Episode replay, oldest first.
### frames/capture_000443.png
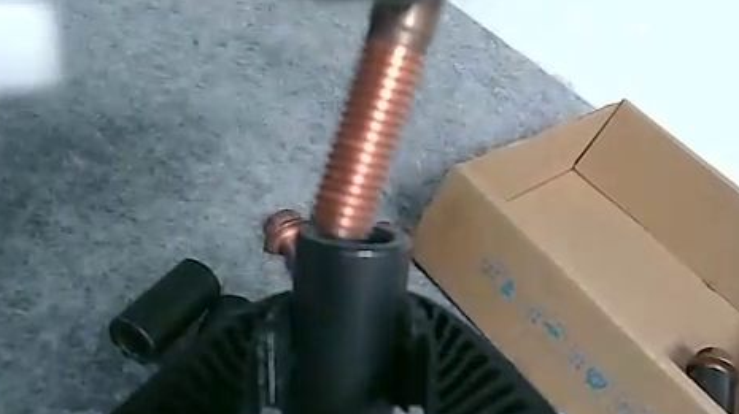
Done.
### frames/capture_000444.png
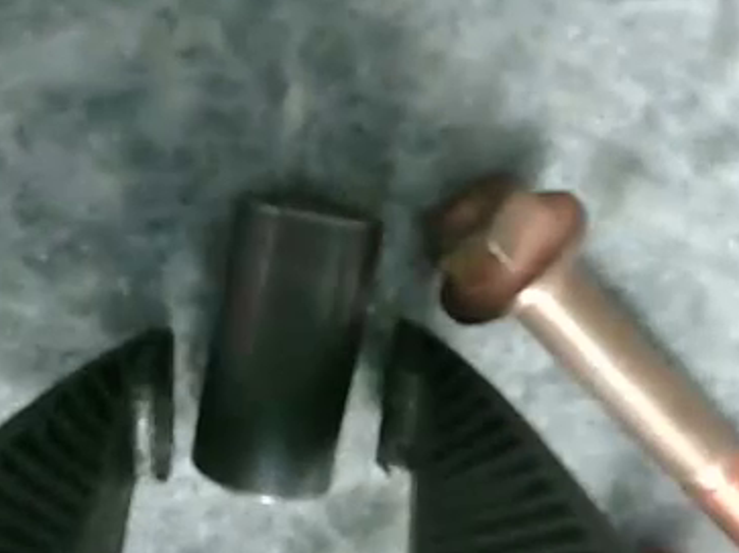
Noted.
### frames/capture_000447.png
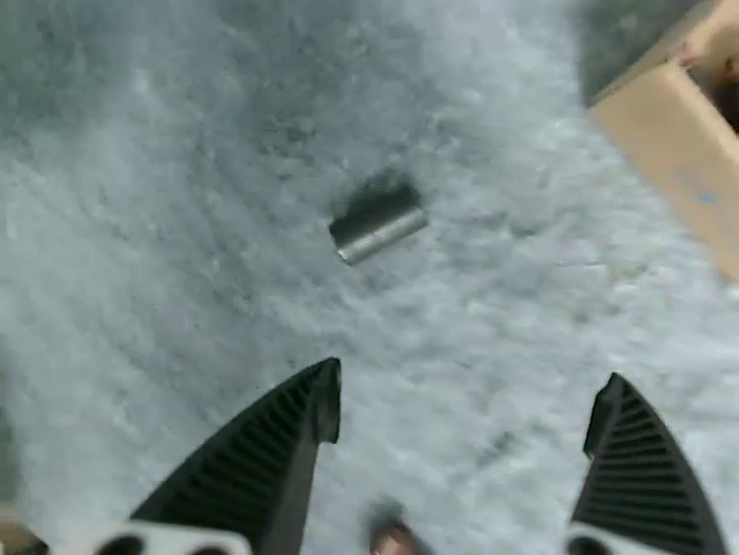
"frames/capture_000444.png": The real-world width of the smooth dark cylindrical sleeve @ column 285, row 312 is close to 2 cm.
